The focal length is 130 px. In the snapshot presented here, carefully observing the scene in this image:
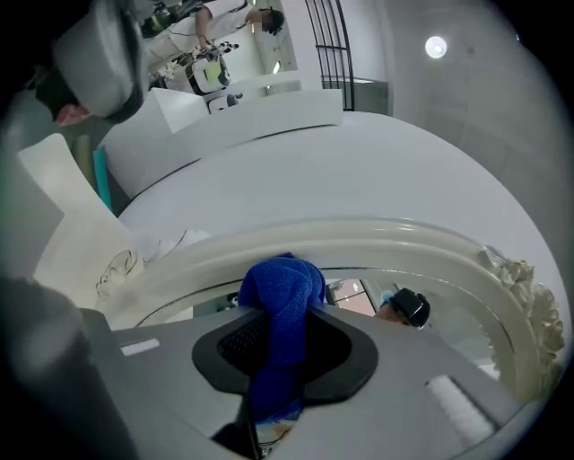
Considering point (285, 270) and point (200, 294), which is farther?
point (200, 294)

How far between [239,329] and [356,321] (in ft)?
0.215

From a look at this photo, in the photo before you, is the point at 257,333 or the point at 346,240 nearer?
the point at 257,333

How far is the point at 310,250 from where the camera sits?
0.405 ft

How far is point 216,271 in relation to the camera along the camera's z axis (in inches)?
5.12

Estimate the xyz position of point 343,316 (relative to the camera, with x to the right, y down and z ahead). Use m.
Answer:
(0.036, 0.053, 0.073)

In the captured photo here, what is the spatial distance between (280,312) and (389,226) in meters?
0.121

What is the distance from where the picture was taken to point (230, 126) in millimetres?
716

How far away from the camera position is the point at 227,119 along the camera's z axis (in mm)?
683

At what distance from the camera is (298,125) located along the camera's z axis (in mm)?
773

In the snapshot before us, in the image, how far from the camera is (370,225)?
116mm

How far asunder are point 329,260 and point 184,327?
4.69 inches

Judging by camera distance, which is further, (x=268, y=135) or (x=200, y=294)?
(x=268, y=135)

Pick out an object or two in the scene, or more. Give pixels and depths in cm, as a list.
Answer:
- blue cloth [282, 301]: 8.7 cm

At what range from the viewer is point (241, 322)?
66mm

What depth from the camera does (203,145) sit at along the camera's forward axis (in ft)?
2.453

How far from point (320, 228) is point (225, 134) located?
98.9 centimetres

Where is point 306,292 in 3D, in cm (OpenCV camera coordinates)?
(1.4, 4.5, 9.4)
